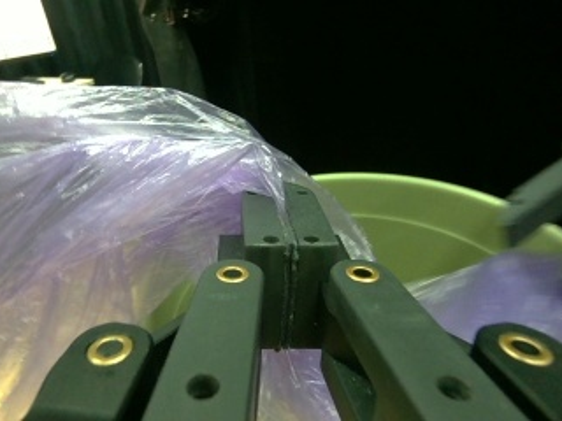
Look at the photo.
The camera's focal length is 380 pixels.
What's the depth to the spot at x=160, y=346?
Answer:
6.3 centimeters
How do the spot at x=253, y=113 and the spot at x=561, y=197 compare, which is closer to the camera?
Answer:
the spot at x=561, y=197
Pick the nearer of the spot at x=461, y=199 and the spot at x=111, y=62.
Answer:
the spot at x=461, y=199
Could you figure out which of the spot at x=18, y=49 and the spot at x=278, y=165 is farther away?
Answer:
the spot at x=18, y=49
